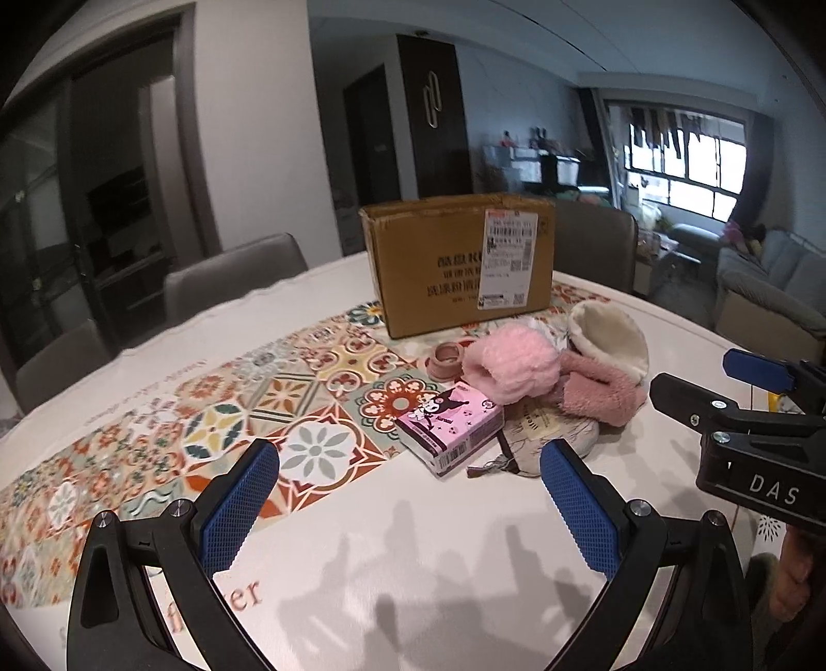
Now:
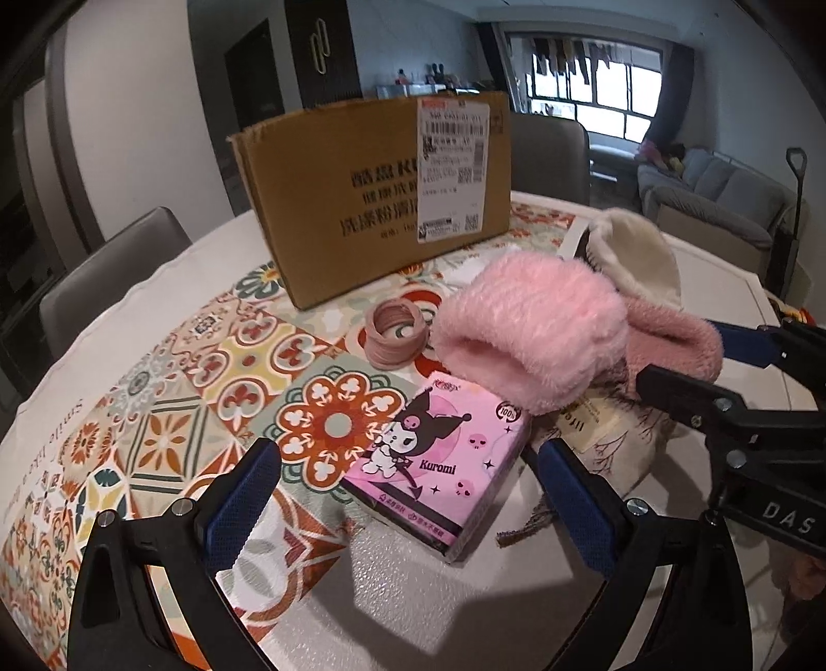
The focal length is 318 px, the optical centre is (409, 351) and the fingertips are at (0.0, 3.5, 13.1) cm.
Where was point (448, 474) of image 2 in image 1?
[448, 423]
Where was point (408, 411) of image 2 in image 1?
[439, 396]
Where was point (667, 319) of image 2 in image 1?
[597, 369]
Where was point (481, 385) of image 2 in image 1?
[480, 390]
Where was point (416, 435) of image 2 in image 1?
[439, 406]
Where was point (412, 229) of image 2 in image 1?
[474, 299]
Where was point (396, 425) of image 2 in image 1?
[431, 400]
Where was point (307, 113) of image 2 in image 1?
[415, 214]
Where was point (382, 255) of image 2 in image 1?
[452, 313]
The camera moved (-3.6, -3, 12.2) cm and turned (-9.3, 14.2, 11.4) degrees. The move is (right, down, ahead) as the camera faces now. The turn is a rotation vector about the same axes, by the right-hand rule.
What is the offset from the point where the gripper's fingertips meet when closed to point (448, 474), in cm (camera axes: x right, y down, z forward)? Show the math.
Same point in image 1: (448, 423)
Lens distortion: small
Without the rotation = (448, 423) rotated by (9.3, -14.2, -11.4) degrees = (377, 369)
Parallax in y = 369 - 474 = -105 px
Pixels from centre = 369 - 351 = 18 px
Depth = (focal length * move down - pixels from centre * move ahead) / parallax = (318 * (-3) - 18 * 12.2) / (-105) = (-954 - 219.6) / (-105) = -1173.6 / (-105) = 11.2 cm
Right of the camera: about 1.4 cm
Down from the camera: about 4.5 cm
From the fingertips = (right, down, depth) - fingertips = (1.4, 4.5, 11.2) - (0.0, 3.5, 13.1) = (1.4, 1.0, -1.9) cm
Between the fingers? yes
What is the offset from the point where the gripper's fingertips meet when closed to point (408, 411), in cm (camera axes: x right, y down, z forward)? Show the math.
Same point in image 1: (439, 396)
Lens distortion: small
Without the rotation = (439, 396) rotated by (9.3, -14.2, -11.4) degrees = (363, 345)
Parallax in y = 345 - 411 = -66 px
Pixels from centre = 345 - 351 = -6 px
Depth = (focal length * move down - pixels from centre * move ahead) / parallax = (318 * (-3) - (-6) * 12.2) / (-66) = (-954 - (-73.2)) / (-66) = -880.8 / (-66) = 13.3 cm
Right of the camera = (x - centre x) * depth / focal length = (408 - 409) * 13.3 / 318 = 0.0 cm
Down from the camera = (y - centre y) * depth / focal length = (411 - 351) * 13.3 / 318 = 2.5 cm
From the fingertips = (right, down, depth) - fingertips = (0.0, 2.5, 13.3) - (0.0, 3.5, 13.1) = (0.0, -1.0, 0.2) cm
Between the fingers? yes
